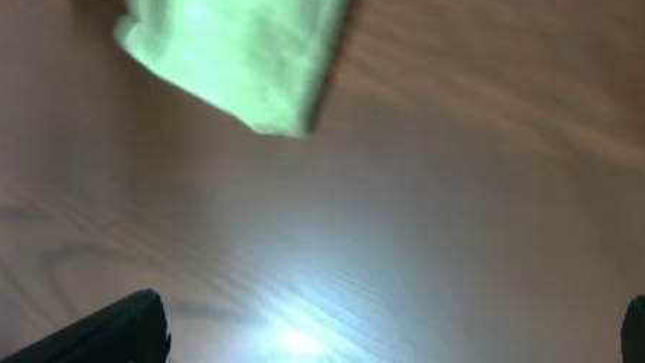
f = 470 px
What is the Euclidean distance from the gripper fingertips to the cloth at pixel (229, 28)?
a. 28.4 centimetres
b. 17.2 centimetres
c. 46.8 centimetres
a.
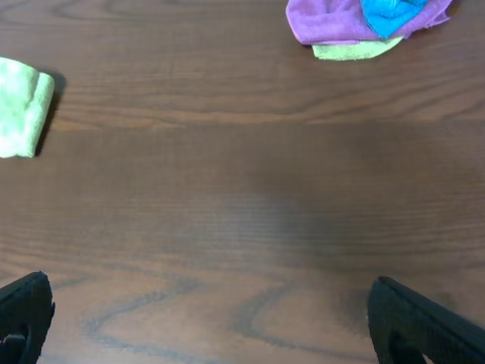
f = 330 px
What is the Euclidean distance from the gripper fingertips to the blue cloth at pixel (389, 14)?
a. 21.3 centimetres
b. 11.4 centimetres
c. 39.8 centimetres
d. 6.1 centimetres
c.
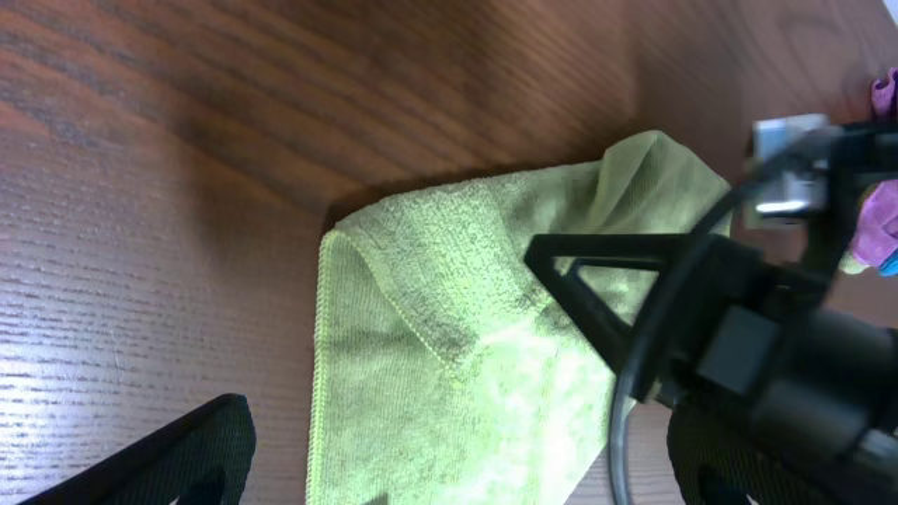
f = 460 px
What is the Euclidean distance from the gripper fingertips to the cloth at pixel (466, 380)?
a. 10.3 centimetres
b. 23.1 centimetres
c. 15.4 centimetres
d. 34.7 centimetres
c.
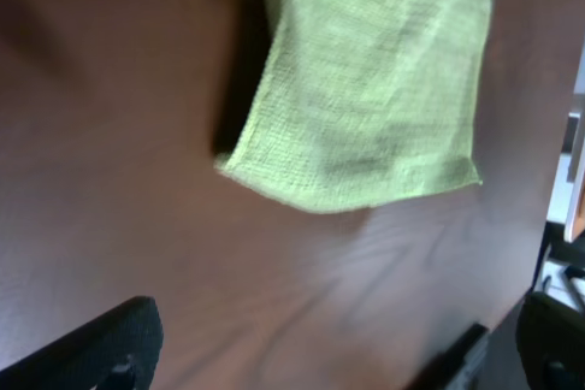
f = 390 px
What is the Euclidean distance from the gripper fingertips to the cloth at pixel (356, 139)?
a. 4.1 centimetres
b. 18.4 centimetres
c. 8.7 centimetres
b.
